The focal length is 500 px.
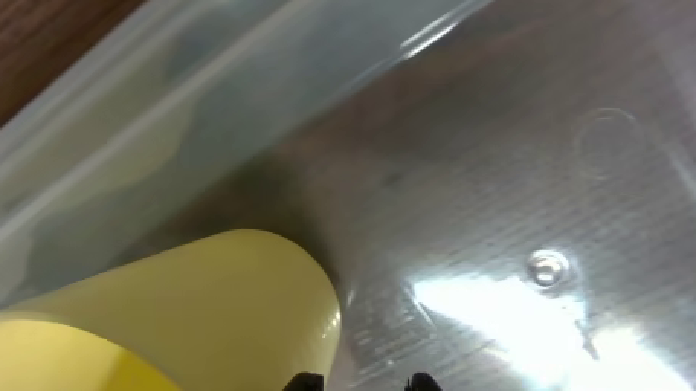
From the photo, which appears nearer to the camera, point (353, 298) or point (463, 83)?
point (463, 83)

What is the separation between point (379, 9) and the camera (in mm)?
146

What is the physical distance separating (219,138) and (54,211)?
0.071 metres

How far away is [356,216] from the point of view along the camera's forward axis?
0.161m

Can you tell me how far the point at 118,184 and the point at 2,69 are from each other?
0.178ft

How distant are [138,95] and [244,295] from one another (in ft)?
0.276

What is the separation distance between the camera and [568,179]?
14.8 centimetres

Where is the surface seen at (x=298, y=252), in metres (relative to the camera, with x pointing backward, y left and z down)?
(-0.162, 0.016, 0.019)

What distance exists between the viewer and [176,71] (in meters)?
0.160

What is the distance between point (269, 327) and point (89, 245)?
0.327 feet

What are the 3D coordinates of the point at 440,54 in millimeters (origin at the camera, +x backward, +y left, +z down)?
(-146, -27, -41)

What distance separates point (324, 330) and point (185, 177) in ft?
0.229

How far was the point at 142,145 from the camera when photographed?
16.8 centimetres

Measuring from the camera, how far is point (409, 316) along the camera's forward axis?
0.166 m

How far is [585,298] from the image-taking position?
0.507 feet

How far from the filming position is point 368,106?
0.500ft

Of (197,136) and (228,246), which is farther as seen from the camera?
(197,136)

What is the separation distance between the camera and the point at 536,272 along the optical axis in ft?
0.510

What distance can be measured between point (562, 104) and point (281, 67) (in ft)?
0.275

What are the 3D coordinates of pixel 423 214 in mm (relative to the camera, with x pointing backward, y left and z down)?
(-157, -24, 6)
